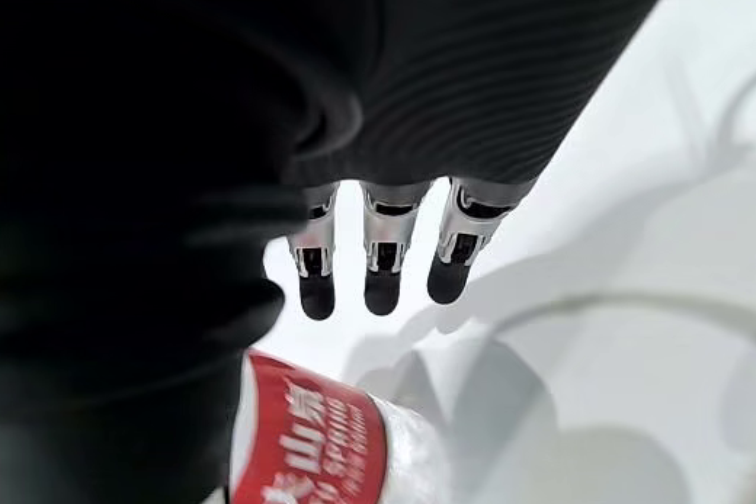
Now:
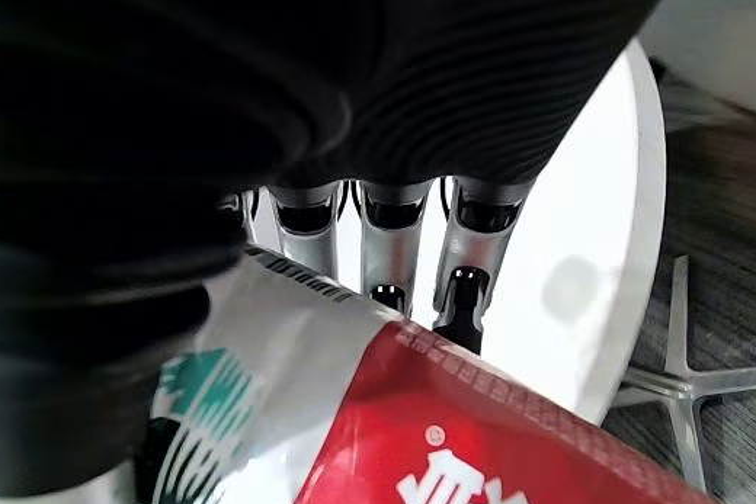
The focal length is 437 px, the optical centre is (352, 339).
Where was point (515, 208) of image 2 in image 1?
on the gripper
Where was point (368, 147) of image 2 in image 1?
on the gripper
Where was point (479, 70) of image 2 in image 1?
on the gripper
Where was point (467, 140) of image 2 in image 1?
on the gripper
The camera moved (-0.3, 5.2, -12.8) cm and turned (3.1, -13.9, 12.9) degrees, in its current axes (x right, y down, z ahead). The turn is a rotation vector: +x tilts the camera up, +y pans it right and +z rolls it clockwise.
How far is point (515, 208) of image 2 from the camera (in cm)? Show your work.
In image 1: it moves with the camera, so can't triangulate
Depth by eye ~ 11.6 cm
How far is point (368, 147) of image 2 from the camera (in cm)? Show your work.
In image 1: it moves with the camera, so can't triangulate
Depth by eye ~ 7.0 cm
